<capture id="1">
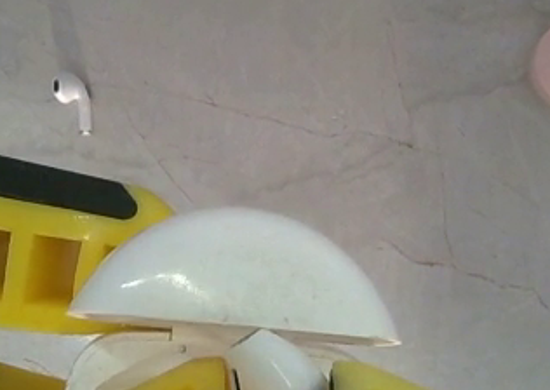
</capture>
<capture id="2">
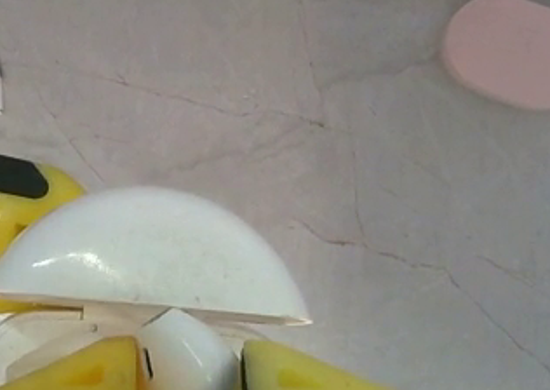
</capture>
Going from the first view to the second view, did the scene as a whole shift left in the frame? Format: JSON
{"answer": "yes"}
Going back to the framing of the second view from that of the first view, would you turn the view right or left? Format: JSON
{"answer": "right"}
